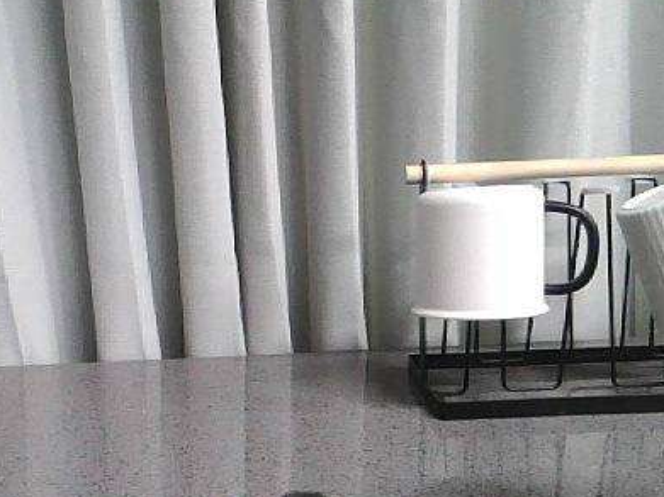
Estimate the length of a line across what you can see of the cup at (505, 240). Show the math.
True size ≈ 8.7 cm
Opposite edges: (505, 185), (505, 318)
Apparent size = 318 − 185 = 133 px
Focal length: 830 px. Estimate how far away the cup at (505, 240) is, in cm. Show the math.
Distance = focal length × true size ÷ apparent size = 830 × 8.7 ÷ 133 = 54.3 cm
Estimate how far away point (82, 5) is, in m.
0.694
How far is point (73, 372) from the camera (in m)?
0.738
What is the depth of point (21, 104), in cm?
72.7
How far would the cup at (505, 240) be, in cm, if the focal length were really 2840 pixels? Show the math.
Distance = focal length × true size ÷ apparent size = 2840 × 8.7 ÷ 133 = 185.8 cm
